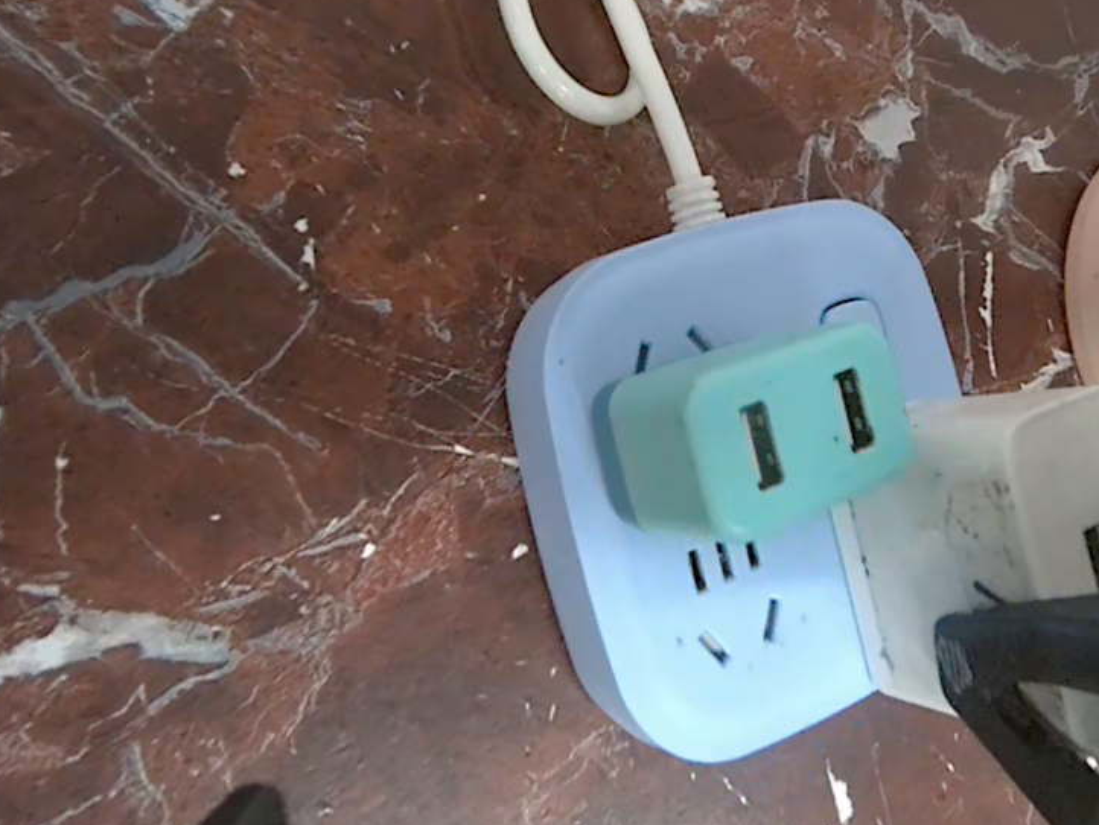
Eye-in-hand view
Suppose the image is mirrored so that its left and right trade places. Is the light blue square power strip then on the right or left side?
Left
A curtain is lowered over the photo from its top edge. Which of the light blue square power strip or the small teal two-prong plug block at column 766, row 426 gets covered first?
The small teal two-prong plug block
